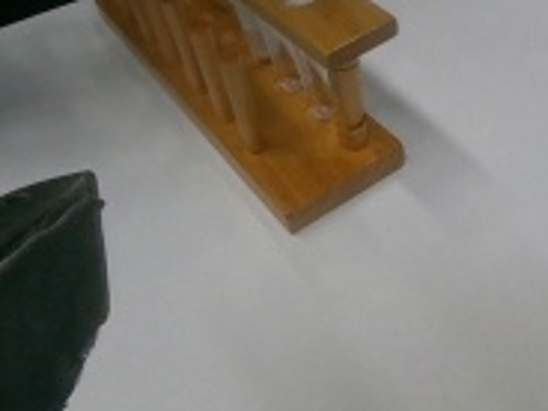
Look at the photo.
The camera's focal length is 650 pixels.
Between the spot at pixel column 105, row 10 and the spot at pixel column 522, row 123, the more distant from the lens is the spot at pixel column 105, row 10.
The real-world distance between the spot at pixel column 34, row 206 and the spot at pixel column 358, row 245 is approximately 0.219 meters.
As the crow flies, the spot at pixel column 424, row 275 to the spot at pixel column 201, row 28 is 0.150 meters.
Measured in 3D, the distance from the spot at pixel column 522, row 123 to the spot at pixel column 284, row 78 is 0.127 meters.
Measured from the camera, the spot at pixel column 424, row 275 is 0.272 meters away.
Seen from the camera, of the spot at pixel column 284, row 78 and the spot at pixel column 201, row 28 the further one is the spot at pixel column 284, row 78.
